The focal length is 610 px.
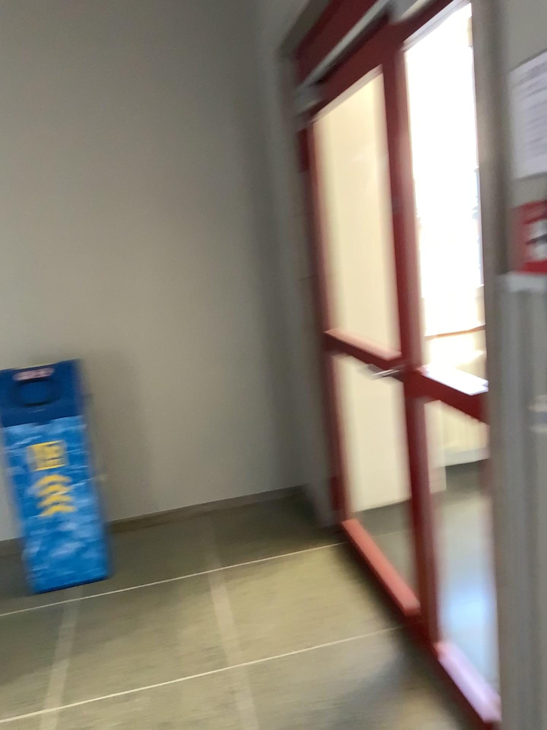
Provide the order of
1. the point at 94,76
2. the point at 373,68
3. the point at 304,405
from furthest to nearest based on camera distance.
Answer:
the point at 304,405 → the point at 94,76 → the point at 373,68

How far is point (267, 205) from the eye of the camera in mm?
3420

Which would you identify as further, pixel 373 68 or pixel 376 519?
pixel 376 519

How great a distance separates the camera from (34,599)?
291 centimetres

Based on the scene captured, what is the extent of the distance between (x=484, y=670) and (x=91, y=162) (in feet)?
9.49

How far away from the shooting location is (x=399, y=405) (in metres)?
3.43

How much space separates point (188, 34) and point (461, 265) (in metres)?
2.15

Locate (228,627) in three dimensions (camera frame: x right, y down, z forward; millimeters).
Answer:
(-193, 1091, 2510)

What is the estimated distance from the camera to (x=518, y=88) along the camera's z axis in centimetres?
117

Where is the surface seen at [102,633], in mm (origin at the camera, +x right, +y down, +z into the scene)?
(-725, 1138, 2564)

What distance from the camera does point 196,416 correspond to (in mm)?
3543

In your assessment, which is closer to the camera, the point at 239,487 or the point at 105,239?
the point at 105,239

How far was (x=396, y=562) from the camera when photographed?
9.34ft

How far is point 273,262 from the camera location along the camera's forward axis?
11.4ft

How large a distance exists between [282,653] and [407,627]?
0.50 metres

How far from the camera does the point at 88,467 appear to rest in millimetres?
2930

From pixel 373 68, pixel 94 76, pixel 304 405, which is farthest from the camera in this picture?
pixel 304 405

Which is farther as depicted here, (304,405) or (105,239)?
(304,405)

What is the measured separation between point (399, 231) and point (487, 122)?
0.71 meters

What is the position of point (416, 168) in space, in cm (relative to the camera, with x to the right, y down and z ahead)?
(51, -70, 219)

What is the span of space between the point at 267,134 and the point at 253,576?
2.32 metres

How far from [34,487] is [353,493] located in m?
1.60

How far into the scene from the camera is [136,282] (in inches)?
132
